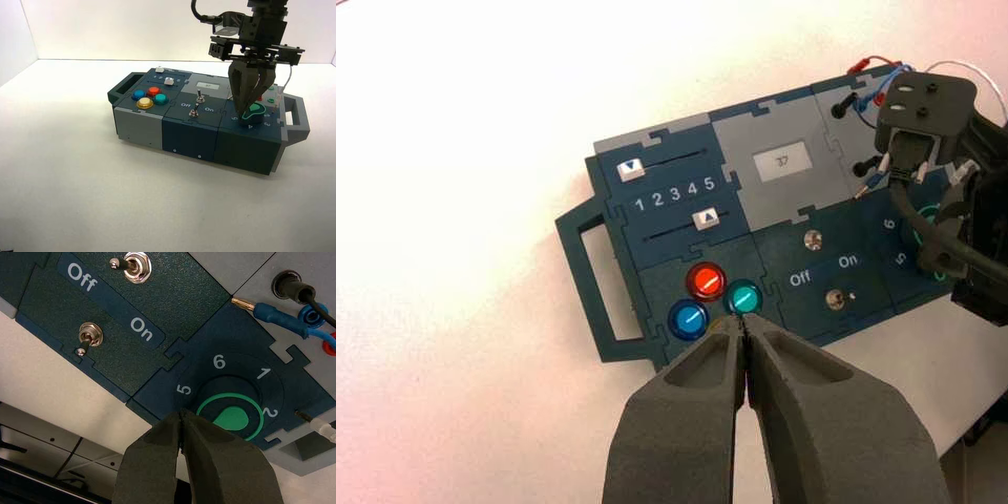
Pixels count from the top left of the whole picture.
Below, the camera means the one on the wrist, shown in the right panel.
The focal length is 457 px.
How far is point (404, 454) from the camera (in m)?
0.38
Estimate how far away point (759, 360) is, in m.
0.11
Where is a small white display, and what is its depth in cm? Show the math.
Pixel: (781, 160)
Edges: (758, 169), (808, 153)
Apparent size = √((808 - 758)² + (169 - 153)²) = 52 px
True size ≈ 4.9 cm
Distance = focal length × true size / apparent size = 457 × 4.9 / 52 = 43.1 cm
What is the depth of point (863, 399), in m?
0.08
